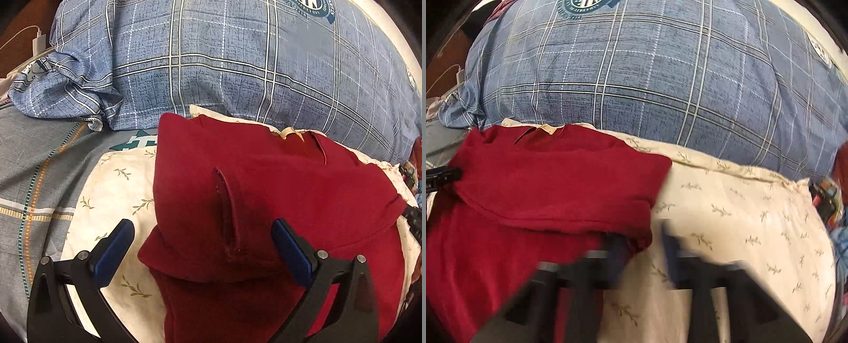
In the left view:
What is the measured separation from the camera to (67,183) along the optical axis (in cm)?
14.8

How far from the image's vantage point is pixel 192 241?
96mm

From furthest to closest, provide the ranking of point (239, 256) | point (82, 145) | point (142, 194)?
point (82, 145) → point (142, 194) → point (239, 256)

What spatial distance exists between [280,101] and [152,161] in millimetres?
209

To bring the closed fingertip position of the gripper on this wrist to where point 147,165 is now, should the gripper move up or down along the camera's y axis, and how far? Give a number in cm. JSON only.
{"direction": "up", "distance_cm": 4.2}

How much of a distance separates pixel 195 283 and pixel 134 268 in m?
0.049

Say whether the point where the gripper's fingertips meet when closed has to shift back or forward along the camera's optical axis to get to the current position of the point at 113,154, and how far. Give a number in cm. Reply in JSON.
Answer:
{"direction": "forward", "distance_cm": 6.1}

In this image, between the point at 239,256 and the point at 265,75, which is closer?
the point at 239,256

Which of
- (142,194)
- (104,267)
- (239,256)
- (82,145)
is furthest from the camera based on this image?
(82,145)

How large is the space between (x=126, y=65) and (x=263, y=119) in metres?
0.237

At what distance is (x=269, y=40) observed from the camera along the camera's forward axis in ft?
0.551

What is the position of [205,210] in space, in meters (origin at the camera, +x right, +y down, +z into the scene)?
(0.001, 0.025, 0.107)

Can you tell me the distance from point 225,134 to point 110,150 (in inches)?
6.47

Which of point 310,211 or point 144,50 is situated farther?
point 144,50

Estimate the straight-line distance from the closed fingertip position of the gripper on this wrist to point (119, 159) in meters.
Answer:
0.123

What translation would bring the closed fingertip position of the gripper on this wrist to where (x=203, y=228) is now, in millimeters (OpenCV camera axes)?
(0, 1, -30)

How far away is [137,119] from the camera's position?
9.72 inches

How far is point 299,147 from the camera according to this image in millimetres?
202

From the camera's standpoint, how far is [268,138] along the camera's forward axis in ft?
0.661

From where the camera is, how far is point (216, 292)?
8.0 centimetres

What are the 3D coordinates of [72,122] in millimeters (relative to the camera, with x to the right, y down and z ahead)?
(-191, -73, 171)

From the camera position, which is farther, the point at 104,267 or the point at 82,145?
the point at 82,145

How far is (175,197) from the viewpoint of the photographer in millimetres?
115

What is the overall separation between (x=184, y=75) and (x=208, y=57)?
0.044m

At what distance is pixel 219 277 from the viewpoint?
8.5 cm

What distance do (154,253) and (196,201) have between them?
4.5 centimetres

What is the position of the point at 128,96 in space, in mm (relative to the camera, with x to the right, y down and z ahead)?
(-124, -125, 225)
